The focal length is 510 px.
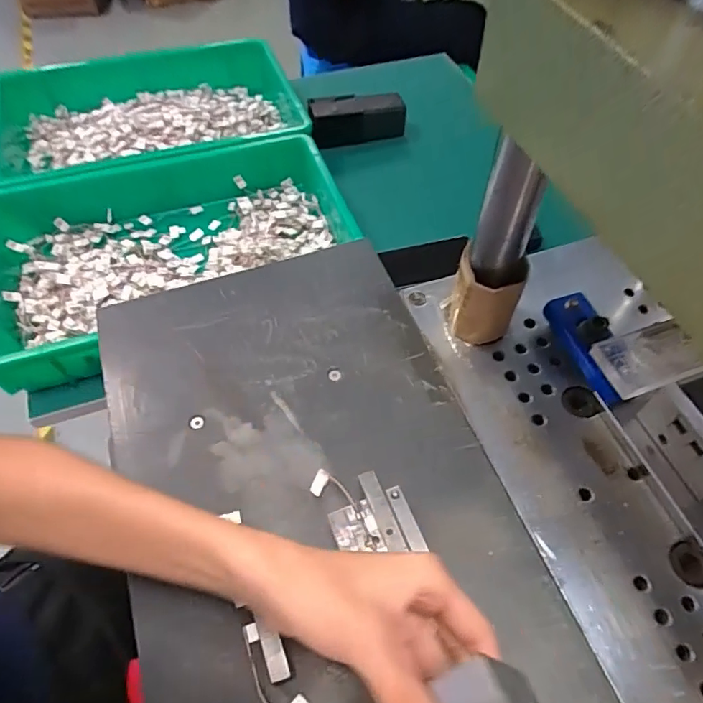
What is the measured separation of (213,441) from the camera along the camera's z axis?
45.1 cm

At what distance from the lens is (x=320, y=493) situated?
413 millimetres

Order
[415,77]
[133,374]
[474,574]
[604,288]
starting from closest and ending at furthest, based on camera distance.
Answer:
1. [474,574]
2. [133,374]
3. [604,288]
4. [415,77]

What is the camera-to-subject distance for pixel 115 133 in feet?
2.59

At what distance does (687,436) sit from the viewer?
0.38 m

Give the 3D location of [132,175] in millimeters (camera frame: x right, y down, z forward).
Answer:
(-298, -240, 726)

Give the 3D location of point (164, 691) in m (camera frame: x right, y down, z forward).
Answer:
(-0.126, 0.231, 0.339)

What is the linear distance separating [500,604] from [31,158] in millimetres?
903

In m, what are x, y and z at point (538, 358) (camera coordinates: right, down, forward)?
(0.186, 0.007, 0.491)

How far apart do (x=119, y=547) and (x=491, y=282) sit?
345 mm

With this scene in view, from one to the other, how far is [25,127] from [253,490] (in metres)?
0.77

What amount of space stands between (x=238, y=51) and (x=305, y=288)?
524 mm

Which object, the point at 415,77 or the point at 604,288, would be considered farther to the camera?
the point at 415,77

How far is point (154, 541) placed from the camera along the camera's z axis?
30.4 cm

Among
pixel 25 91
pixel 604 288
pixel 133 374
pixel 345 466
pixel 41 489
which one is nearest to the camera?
pixel 41 489

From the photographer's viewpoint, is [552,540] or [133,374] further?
[133,374]

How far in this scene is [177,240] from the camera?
73.2cm

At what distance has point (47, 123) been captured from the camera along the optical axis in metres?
0.86

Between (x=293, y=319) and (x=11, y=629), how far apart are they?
1.279 feet

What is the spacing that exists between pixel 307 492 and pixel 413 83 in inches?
33.13

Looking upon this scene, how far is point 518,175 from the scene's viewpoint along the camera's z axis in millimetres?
357

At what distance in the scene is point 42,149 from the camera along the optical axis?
833 mm

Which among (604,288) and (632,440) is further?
(604,288)
